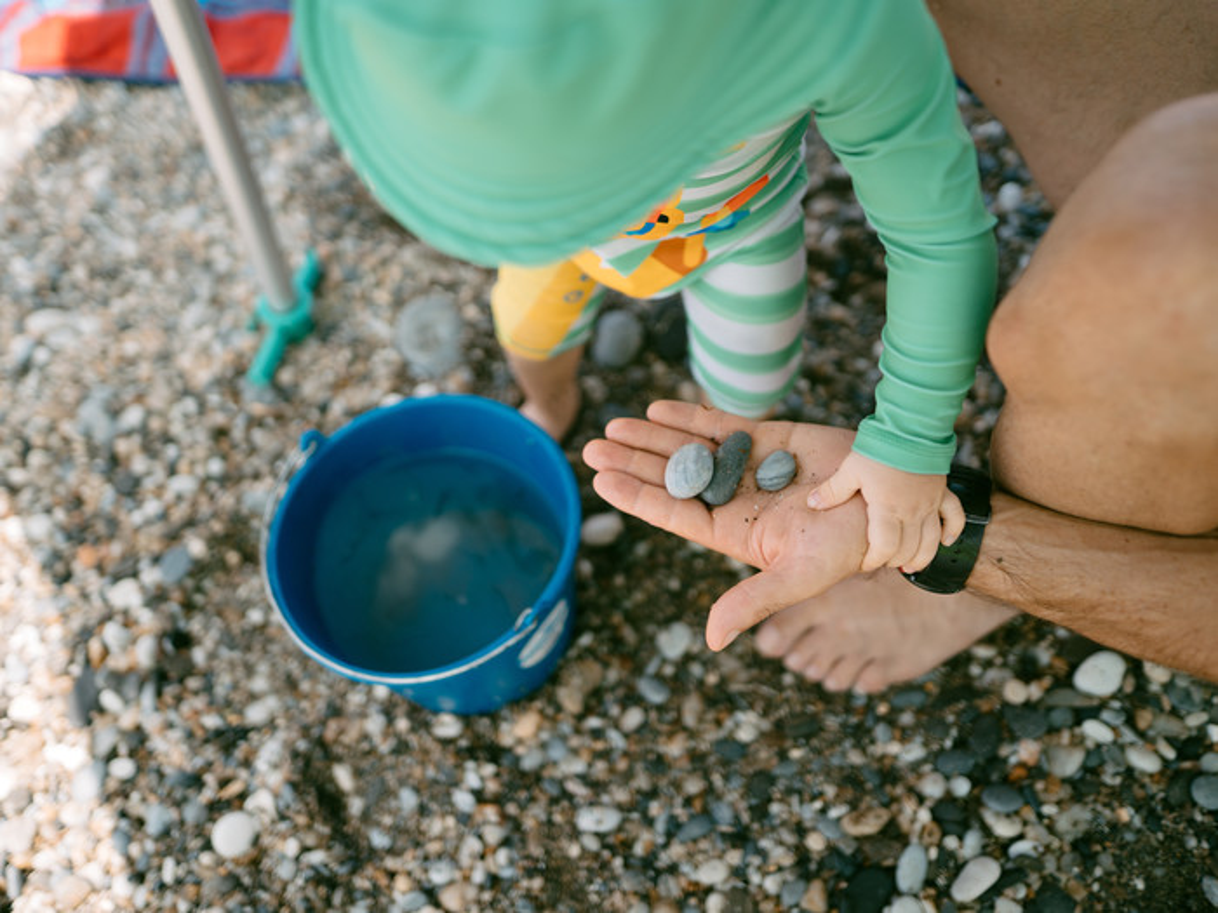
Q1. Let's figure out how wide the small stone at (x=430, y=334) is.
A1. 0.046 metres, roughly.

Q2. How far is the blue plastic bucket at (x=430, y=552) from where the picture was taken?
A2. Its depth is about 0.834 metres.

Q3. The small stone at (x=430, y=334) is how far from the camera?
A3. 0.942 metres from the camera.

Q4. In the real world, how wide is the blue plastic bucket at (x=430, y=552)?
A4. I'd put it at 0.195 metres.

